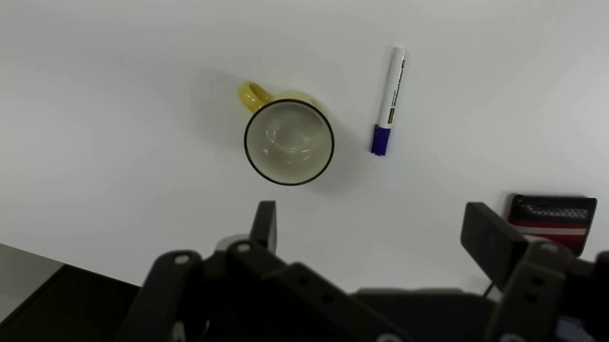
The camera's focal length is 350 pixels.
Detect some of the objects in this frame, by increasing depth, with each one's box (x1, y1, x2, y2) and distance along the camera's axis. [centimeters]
white and blue marker: [371, 48, 406, 156]; 43.4 cm
yellow mug: [238, 82, 334, 186]; 44.8 cm
black and red wallet: [507, 194, 597, 256]; 46.1 cm

